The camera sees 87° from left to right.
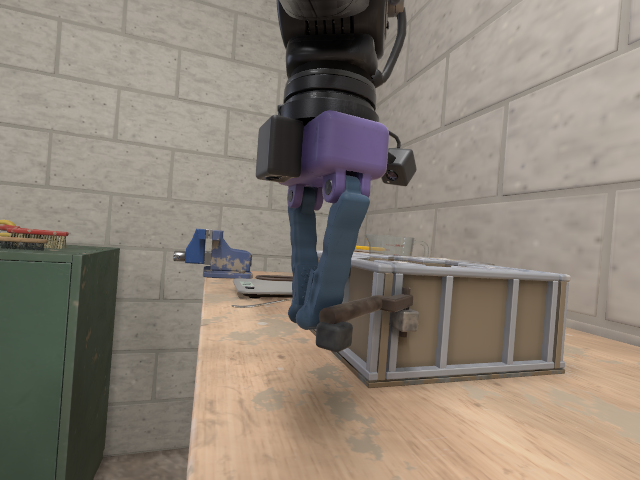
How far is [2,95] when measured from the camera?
4.237ft

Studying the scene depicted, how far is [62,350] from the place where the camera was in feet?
3.248

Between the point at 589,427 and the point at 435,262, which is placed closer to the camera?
the point at 589,427

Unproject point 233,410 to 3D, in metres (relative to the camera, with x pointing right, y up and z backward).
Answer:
(-0.060, -0.117, -0.230)

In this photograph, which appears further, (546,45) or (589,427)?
(546,45)

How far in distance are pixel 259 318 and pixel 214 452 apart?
1.001ft

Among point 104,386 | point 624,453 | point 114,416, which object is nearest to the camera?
point 624,453

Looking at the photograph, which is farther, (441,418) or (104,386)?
(104,386)

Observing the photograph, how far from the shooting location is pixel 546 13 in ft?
2.255

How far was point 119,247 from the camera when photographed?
4.696ft

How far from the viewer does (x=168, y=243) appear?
149.1cm

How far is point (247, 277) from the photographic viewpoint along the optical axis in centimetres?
89.8

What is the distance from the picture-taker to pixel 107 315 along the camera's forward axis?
131.4 centimetres

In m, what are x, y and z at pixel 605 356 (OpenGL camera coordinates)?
(0.368, -0.150, -0.431)

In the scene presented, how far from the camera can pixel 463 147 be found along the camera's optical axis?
0.888 m

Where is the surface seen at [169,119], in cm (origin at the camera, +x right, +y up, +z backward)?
(-66.5, 53.2, -147.9)

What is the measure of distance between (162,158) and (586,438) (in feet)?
5.251

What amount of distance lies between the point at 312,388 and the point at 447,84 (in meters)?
0.976

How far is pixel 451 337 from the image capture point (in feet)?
1.039

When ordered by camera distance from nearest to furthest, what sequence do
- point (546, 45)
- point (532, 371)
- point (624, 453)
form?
point (624, 453), point (532, 371), point (546, 45)

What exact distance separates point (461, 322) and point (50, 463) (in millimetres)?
1285

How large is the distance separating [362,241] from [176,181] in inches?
34.13

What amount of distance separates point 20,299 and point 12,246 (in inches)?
7.16
